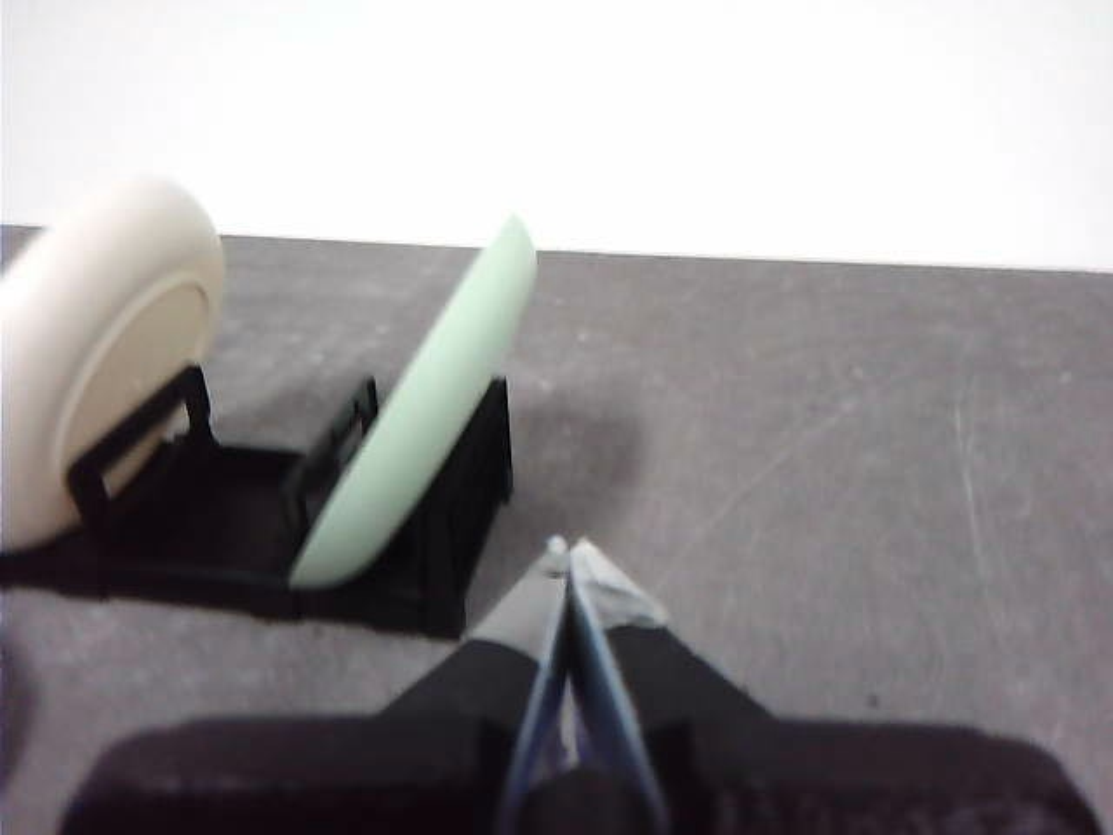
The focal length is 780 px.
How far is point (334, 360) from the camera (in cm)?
59.6
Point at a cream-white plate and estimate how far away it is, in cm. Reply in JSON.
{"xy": [105, 333], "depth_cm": 32.8}
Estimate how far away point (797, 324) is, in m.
0.641
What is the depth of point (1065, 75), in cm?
65.8
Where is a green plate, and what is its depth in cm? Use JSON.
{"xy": [426, 409], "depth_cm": 27.5}
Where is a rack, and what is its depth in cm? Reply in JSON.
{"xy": [419, 557], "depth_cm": 34.4}
